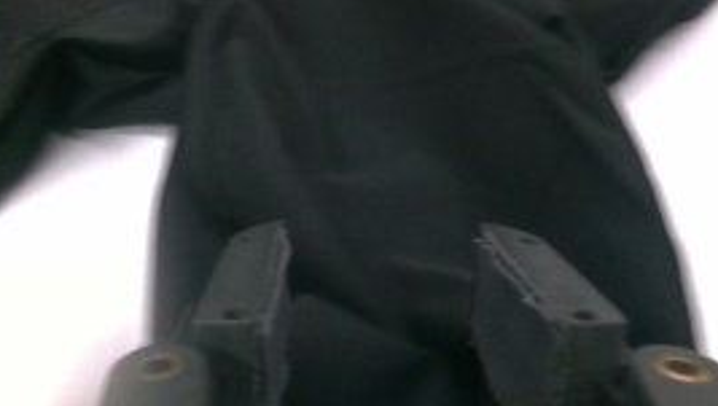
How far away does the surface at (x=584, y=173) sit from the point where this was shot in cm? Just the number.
16.8
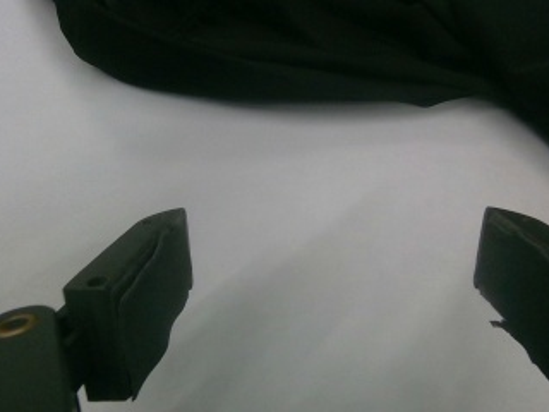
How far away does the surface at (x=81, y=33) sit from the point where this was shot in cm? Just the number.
17.4
